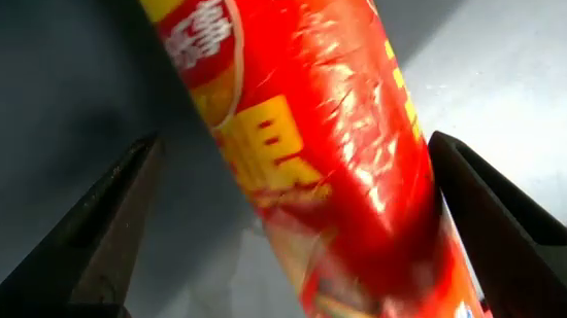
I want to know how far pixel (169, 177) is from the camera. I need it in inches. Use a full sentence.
From where the picture was taken, pixel (169, 177) is about 6.1 inches away.
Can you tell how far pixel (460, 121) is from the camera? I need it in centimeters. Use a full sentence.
The z-distance from the camera to pixel (460, 121) is 15.0 centimeters.
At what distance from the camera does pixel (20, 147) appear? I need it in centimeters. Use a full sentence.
In camera coordinates, pixel (20, 147) has a depth of 14.2 centimeters.
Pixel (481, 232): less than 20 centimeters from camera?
Yep
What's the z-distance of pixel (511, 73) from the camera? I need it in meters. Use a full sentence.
Pixel (511, 73) sits 0.145 meters from the camera.
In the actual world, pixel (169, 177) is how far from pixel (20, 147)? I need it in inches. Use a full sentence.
Pixel (169, 177) and pixel (20, 147) are 2.5 inches apart.
